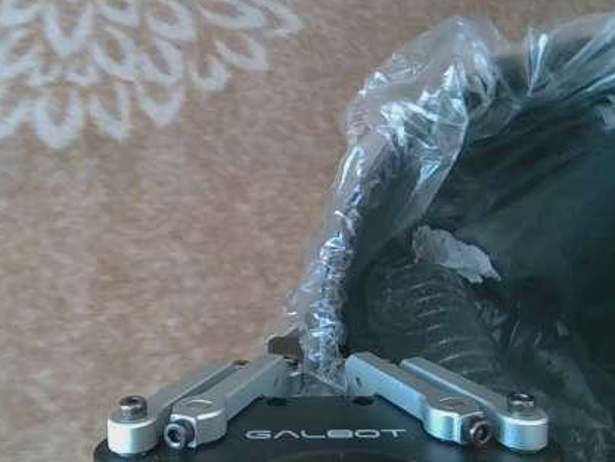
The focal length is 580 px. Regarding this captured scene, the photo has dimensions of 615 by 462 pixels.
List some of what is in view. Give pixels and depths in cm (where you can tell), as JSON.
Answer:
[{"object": "liner", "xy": [393, 133], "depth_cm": 18.9}, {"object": "pale scrap", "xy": [452, 254]}]

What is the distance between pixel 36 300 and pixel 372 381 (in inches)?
12.55

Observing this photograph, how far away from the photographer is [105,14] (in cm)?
50.7

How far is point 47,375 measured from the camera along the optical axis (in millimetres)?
381

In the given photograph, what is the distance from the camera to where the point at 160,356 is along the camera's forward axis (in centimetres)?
39.7

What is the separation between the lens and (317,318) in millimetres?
180

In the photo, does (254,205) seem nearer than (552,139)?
No

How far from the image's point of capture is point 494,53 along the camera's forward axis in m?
0.19

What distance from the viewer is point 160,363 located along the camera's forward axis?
39.6 centimetres

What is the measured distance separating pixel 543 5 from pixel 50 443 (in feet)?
1.92

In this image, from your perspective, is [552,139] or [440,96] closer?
[440,96]

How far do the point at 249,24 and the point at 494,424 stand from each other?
1.534 feet

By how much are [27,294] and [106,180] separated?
0.10 meters

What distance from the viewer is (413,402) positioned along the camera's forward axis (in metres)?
0.14

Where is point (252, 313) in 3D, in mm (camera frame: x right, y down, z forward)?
(-39, 60, 420)

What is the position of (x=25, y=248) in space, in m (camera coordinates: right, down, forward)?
(-0.205, 0.013, 0.412)

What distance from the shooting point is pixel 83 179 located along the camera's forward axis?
441 mm

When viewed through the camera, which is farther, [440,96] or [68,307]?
[68,307]
